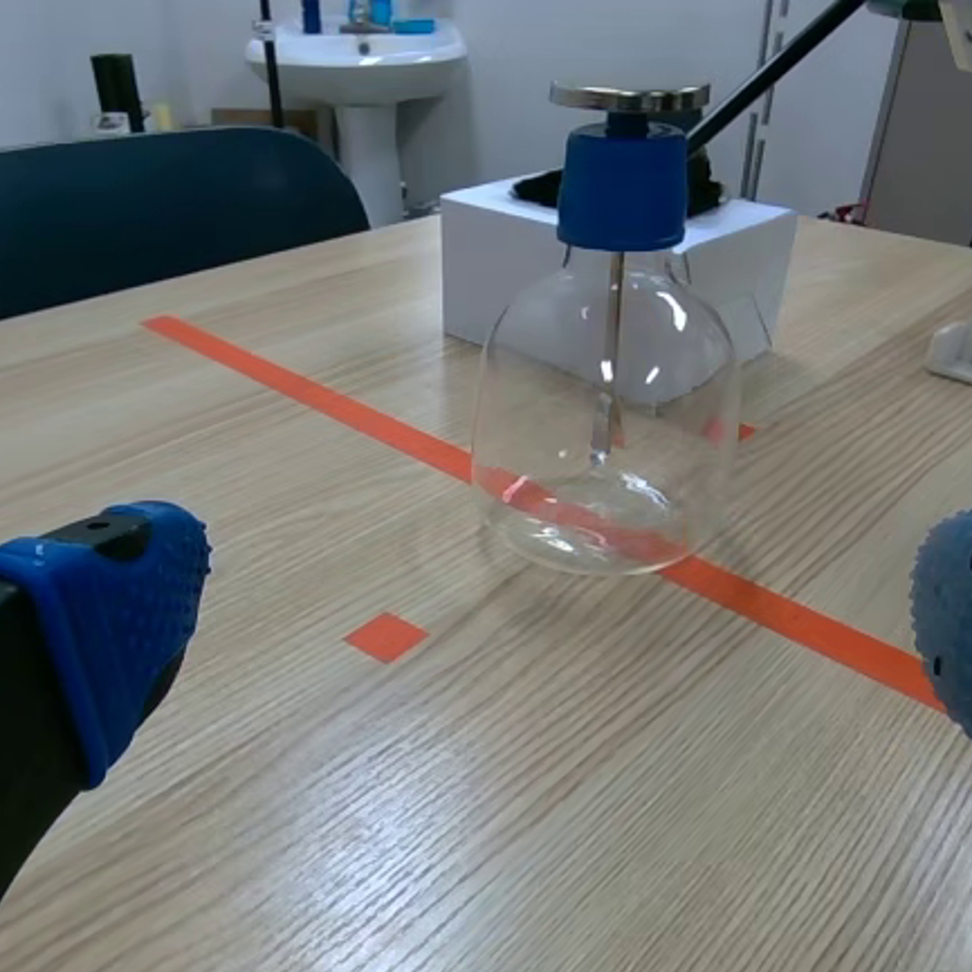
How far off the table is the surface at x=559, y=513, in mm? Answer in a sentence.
Its height is 32 millimetres.
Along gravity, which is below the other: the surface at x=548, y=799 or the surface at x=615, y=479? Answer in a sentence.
It's the surface at x=548, y=799.
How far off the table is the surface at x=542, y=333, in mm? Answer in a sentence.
It's 85 millimetres up.
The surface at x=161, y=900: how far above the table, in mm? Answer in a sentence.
It's 0 millimetres up.
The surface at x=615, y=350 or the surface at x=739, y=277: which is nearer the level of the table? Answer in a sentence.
It's the surface at x=739, y=277.
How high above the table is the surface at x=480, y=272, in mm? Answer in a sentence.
Its height is 42 millimetres.
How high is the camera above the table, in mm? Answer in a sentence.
It's 182 millimetres up.
